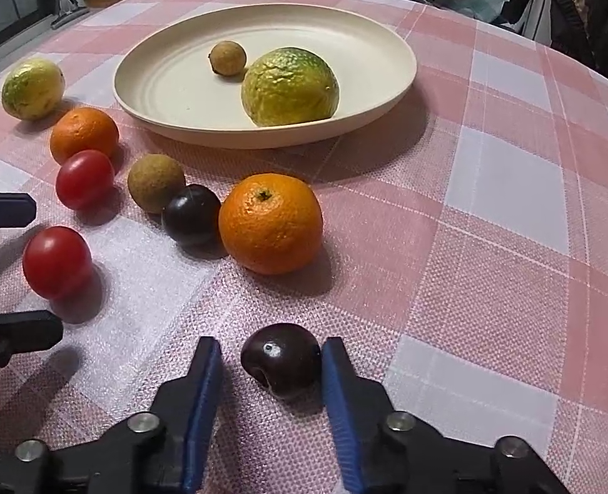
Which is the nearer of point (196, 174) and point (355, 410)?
point (355, 410)

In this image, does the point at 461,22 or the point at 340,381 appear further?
the point at 461,22

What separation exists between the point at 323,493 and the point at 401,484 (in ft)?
0.18

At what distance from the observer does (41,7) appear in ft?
5.52

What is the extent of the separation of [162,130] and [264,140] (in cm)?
5.4

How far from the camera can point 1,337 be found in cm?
9.9

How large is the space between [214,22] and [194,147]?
6.27 inches

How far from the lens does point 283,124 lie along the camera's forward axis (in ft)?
0.59

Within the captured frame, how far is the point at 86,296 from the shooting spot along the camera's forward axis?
0.475 feet

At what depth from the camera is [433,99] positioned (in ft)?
0.80

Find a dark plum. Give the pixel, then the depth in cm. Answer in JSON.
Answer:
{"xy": [282, 359], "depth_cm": 11.4}

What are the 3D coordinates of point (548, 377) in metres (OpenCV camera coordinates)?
(0.103, 0.053, 0.129)

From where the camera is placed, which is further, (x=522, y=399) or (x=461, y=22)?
(x=461, y=22)

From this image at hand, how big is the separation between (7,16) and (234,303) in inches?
104.54

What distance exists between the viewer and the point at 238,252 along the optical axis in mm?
140

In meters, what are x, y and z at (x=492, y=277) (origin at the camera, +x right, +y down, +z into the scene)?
(0.085, 0.013, 0.158)

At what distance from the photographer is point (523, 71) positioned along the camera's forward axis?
0.29 m

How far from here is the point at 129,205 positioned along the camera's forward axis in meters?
0.18
